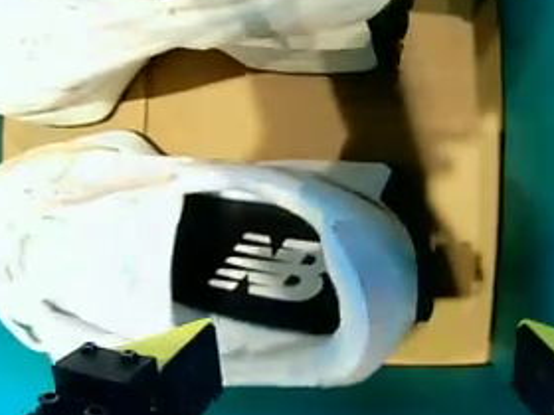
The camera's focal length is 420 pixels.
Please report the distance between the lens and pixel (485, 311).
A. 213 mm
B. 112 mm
A. 213 mm
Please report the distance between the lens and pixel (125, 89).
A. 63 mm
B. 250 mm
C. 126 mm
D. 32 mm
B. 250 mm
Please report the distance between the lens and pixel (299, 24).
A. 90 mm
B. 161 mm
B. 161 mm
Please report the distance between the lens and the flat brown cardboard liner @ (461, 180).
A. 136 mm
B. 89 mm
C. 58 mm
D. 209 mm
D. 209 mm
